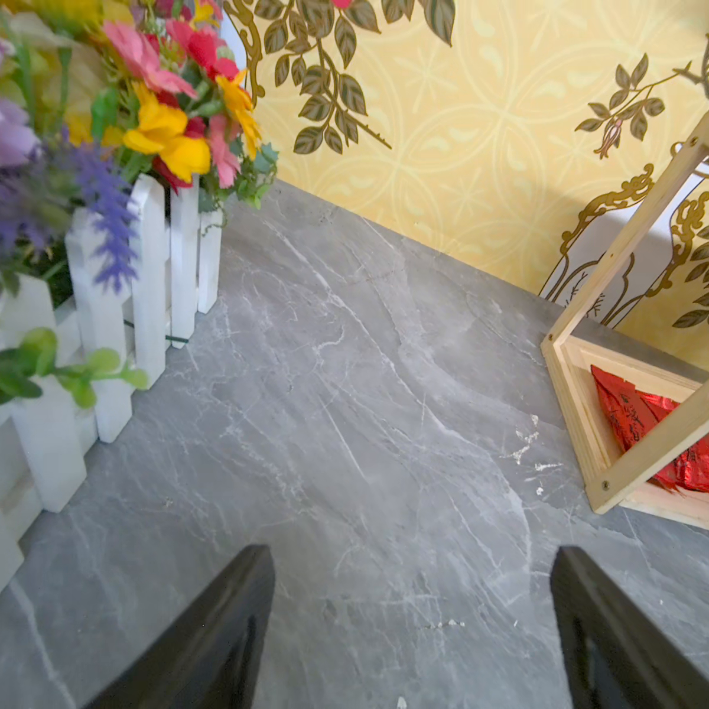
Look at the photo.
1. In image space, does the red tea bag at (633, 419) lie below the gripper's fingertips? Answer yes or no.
No.
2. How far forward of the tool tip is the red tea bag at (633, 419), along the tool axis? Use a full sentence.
Moving straight along its axis, the tool tip reaches the level of the red tea bag at (633, 419) after 19.0 cm.
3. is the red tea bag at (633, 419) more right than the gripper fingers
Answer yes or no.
yes
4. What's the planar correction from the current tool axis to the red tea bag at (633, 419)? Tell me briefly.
Shift 17.9 cm to the right and 10.2 cm down.
